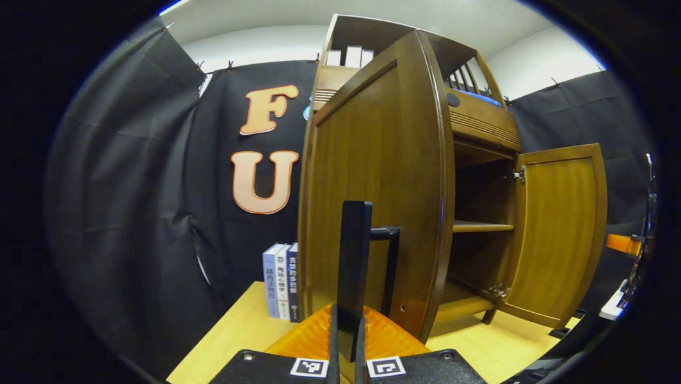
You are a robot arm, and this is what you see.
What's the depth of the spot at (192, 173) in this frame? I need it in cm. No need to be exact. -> 28 cm.
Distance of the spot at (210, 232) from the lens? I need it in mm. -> 300 mm.
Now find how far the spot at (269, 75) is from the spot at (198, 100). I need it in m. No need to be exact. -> 0.15 m.
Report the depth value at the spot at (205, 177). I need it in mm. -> 292 mm.
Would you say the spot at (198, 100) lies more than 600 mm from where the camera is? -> No.
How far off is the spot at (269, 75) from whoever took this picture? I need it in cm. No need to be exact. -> 30 cm.
